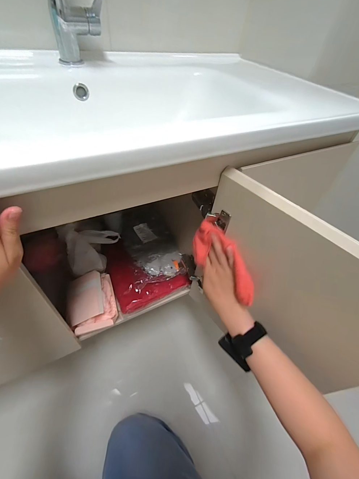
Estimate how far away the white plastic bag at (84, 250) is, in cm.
56.0
